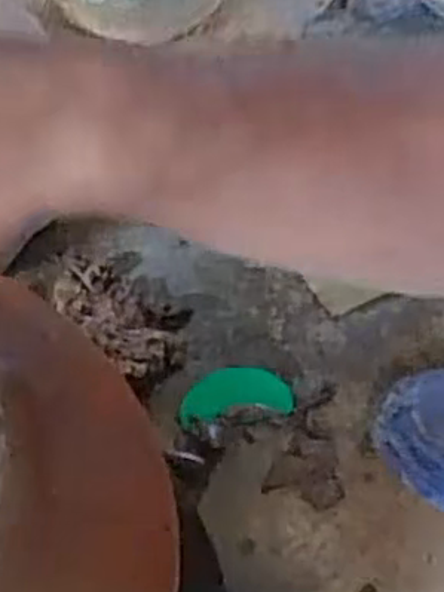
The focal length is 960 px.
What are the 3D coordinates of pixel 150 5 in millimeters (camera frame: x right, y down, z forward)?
(-60, -242, 810)

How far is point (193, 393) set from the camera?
0.706 m

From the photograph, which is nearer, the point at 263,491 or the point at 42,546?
the point at 42,546

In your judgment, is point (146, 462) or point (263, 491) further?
point (263, 491)

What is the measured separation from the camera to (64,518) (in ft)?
1.039

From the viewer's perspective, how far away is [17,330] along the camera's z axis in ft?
1.156

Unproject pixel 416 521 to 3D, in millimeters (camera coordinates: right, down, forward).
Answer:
(137, 161, 692)

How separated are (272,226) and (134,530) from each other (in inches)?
5.29

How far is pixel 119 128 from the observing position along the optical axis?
0.751 feet

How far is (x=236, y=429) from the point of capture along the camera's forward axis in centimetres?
70.5

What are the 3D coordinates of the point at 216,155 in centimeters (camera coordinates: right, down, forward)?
(-0.2, -3.6, 24.8)

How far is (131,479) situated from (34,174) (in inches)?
6.57

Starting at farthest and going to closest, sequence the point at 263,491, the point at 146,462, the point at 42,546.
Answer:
1. the point at 263,491
2. the point at 146,462
3. the point at 42,546

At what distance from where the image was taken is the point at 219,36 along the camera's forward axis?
2.925 feet

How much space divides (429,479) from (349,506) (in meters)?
0.061

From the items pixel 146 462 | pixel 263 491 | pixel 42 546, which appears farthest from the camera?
pixel 263 491

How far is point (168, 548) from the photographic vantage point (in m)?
0.356

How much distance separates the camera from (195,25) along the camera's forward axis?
0.873 m

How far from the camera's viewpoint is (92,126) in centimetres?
22.6

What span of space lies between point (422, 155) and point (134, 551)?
170 mm

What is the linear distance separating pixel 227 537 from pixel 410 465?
0.447 ft
